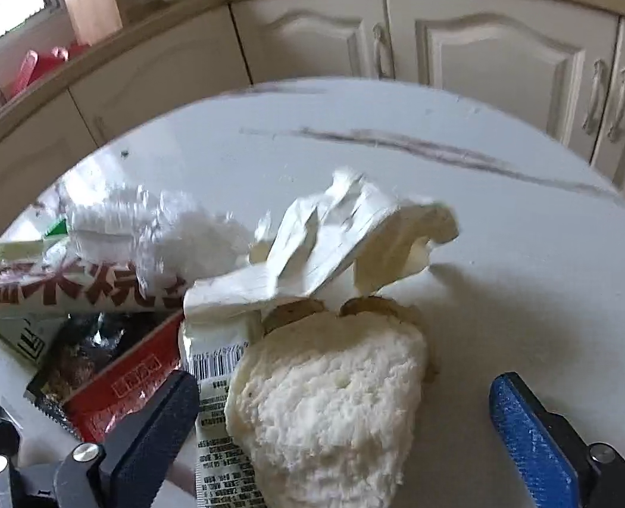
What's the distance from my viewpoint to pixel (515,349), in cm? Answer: Pixel (515,349) sits about 11.1 cm away.
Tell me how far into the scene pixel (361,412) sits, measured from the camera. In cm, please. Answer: Somewhere near 8.3 cm.
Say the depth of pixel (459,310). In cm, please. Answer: 12.8 cm from the camera.
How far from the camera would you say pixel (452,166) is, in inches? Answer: Around 7.4 in.
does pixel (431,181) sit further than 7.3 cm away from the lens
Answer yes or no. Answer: yes
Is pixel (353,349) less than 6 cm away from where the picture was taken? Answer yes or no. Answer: no
